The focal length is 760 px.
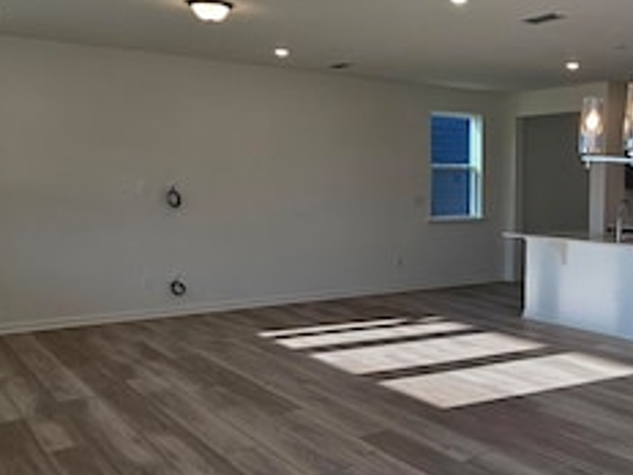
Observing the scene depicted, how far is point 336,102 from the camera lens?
846 cm

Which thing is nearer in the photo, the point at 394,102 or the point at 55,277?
the point at 55,277

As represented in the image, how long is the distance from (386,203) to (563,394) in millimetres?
4631

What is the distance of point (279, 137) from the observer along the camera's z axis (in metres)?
8.17

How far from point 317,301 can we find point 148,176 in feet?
7.03

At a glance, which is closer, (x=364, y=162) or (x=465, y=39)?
(x=465, y=39)

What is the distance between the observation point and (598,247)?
20.8 ft

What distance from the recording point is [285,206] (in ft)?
27.1

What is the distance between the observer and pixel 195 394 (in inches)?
194

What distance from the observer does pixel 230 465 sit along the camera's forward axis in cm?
371

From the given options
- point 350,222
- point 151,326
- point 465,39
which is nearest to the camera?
point 465,39

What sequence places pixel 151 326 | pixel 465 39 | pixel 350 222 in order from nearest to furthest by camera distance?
pixel 465 39 → pixel 151 326 → pixel 350 222

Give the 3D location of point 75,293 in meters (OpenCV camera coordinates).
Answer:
(-2.03, 0.50, 7.37)

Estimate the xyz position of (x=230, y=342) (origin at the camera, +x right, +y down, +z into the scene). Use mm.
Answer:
(-637, 847, 6425)

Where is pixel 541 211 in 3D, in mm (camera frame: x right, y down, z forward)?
(3012, -353, 9845)

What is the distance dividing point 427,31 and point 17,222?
12.5 ft

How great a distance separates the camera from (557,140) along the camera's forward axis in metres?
9.74

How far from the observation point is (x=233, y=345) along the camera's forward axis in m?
6.32

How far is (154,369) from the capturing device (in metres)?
5.62

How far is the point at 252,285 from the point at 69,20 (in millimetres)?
3084

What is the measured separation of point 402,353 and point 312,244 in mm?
2868

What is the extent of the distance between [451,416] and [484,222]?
5656 mm

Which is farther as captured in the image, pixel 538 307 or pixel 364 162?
pixel 364 162
